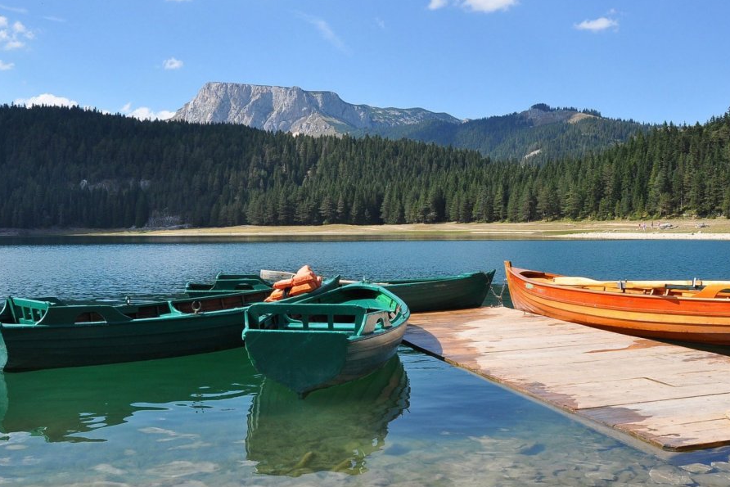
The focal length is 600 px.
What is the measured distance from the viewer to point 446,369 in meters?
15.9

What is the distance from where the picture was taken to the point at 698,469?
860cm

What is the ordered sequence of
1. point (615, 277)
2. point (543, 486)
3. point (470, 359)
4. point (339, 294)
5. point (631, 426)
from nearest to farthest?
point (543, 486) → point (631, 426) → point (470, 359) → point (339, 294) → point (615, 277)

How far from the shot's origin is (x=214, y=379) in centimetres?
1554

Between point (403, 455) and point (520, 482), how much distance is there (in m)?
2.01

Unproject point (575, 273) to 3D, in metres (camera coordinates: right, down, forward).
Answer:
(14.59, 2.14, 41.65)

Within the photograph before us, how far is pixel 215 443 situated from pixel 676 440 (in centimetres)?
756

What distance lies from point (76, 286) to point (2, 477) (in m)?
32.0

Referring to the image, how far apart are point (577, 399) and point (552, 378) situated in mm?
1698

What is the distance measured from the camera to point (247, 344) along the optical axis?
11.5 meters

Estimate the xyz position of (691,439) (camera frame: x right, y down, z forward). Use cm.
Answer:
(508, 305, 930)

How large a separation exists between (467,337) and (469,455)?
30.8 ft

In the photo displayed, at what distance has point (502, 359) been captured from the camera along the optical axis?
609 inches

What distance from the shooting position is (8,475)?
355 inches

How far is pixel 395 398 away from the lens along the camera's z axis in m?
13.3

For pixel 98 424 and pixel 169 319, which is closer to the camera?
pixel 98 424

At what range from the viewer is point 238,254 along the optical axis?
73611 mm

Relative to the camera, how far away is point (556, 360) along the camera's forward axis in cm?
1505

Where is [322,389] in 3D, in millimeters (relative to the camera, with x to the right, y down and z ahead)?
(-940, 3263, 13369)

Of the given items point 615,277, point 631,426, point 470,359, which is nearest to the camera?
point 631,426

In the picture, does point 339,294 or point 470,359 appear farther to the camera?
point 339,294

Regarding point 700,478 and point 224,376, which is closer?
point 700,478

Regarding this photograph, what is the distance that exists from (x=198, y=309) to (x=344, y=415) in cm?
846
